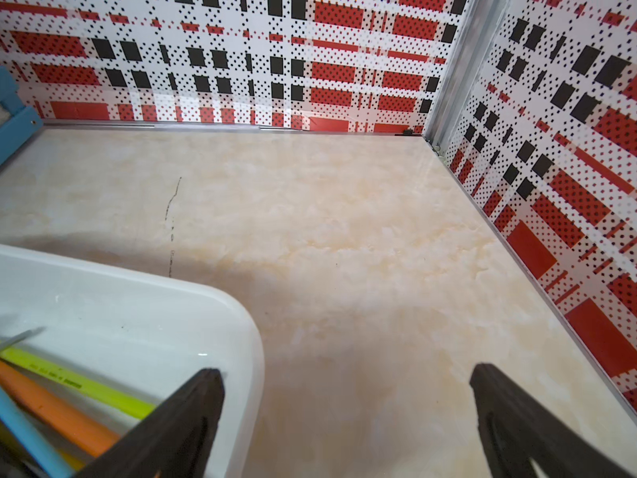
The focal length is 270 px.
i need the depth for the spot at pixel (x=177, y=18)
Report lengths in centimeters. About 36.6 cm
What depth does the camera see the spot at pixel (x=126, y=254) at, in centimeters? About 25.3 cm
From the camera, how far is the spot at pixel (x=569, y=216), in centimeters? About 29.0 cm
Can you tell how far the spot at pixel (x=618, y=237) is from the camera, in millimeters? About 245 mm
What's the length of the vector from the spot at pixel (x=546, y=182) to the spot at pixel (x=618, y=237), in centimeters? About 9.6 cm
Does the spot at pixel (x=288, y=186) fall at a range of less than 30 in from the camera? Yes
